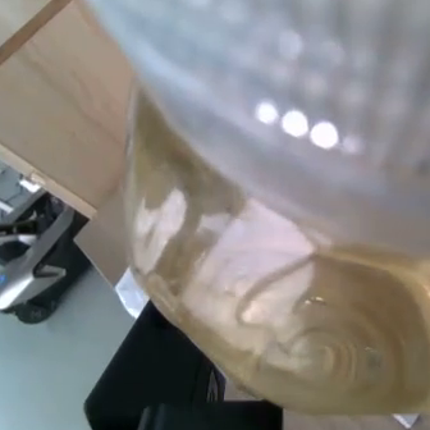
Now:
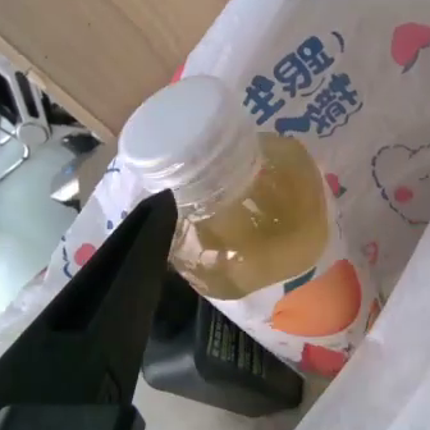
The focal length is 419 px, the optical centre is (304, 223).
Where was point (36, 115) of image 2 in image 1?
out of view
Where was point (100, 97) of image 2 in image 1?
[85, 184]
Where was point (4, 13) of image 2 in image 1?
[14, 138]
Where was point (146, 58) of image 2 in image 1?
[115, 149]
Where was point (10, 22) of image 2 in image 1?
[18, 143]
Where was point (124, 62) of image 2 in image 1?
[100, 155]
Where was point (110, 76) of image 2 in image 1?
[91, 167]
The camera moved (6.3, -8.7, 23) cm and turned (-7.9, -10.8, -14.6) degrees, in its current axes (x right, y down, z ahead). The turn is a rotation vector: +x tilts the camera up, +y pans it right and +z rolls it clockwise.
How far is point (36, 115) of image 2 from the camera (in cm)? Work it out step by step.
Same point in image 1: out of view, so can't triangulate
Estimated depth: about 159.4 cm
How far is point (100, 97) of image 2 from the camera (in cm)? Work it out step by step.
Same point in image 1: (85, 184)
Lens distortion: small
With the camera's turn undone = (85, 184) rotated by (7.9, 10.8, 14.6) degrees = (195, 88)
Disparity in x = 195 - 100 = 95 px
Pixels from centre = 195 - 304 = -109 px
Depth = (focal length * move right - pixels from centre * move ahead) / disparity = (419 * 6.3 - (-109) * 23) / 95 = (2639.7 - (-2507)) / 95 = 5146.7 / 95 = 54.2 cm
